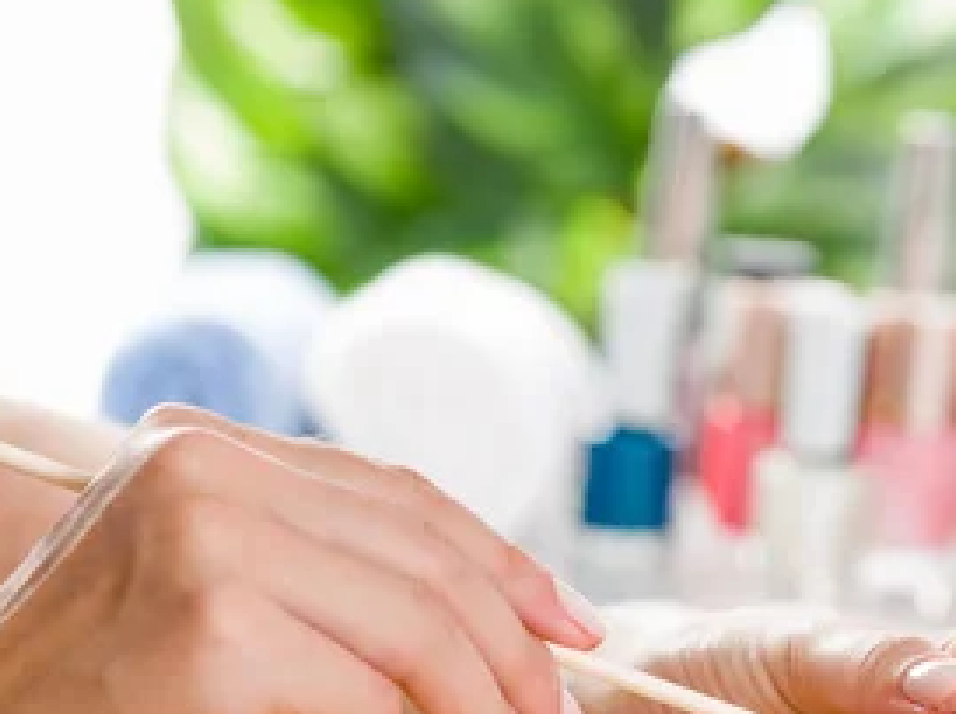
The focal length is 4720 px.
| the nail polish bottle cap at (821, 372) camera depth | 1165 millimetres. |
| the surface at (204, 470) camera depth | 731 millimetres. |
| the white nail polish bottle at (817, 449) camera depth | 1171 millimetres. |
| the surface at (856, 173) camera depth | 1280 millimetres. |
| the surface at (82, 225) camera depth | 1338 millimetres. |
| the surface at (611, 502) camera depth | 1185 millimetres. |
